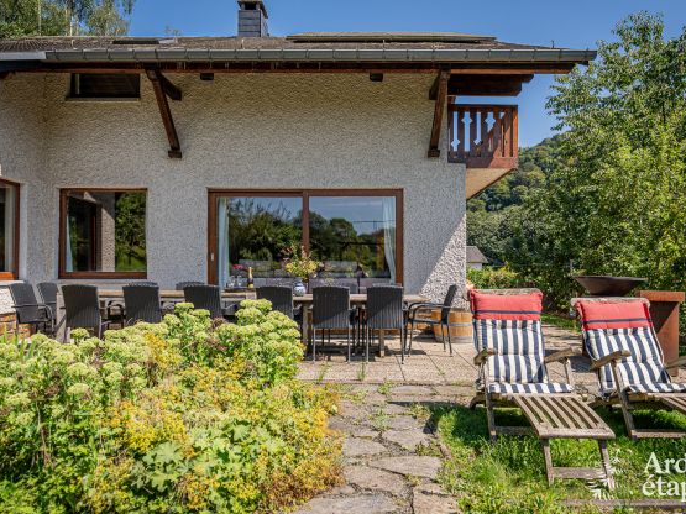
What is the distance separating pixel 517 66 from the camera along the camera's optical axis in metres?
7.52

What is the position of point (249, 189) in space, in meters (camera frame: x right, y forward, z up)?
(-1.58, 9.04, 1.14)

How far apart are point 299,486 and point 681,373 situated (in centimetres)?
505

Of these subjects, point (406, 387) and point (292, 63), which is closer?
point (406, 387)

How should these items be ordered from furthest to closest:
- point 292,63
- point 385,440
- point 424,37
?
point 424,37 > point 292,63 > point 385,440

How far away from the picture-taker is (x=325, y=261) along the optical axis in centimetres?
914

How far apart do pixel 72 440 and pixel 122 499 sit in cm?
39

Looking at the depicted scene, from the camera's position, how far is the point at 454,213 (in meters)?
8.79

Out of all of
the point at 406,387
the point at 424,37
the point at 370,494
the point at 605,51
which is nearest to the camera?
the point at 370,494

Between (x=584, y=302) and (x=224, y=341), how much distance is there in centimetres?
300

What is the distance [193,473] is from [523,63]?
277 inches

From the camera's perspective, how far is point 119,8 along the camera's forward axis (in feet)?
84.6

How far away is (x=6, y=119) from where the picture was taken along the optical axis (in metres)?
7.91

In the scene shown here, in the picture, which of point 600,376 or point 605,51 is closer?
point 600,376

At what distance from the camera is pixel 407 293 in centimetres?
883

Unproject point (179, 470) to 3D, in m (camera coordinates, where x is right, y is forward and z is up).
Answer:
(-0.74, 2.45, -0.97)

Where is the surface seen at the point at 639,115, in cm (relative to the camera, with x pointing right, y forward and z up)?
(904, 1599, 431)

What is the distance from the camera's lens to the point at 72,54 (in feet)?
24.6

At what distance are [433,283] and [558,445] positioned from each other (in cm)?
534

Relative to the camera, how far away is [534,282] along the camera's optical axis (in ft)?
51.2

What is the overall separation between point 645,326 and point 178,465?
12.9ft

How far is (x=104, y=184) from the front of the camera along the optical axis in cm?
904

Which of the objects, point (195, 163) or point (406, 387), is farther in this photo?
point (195, 163)
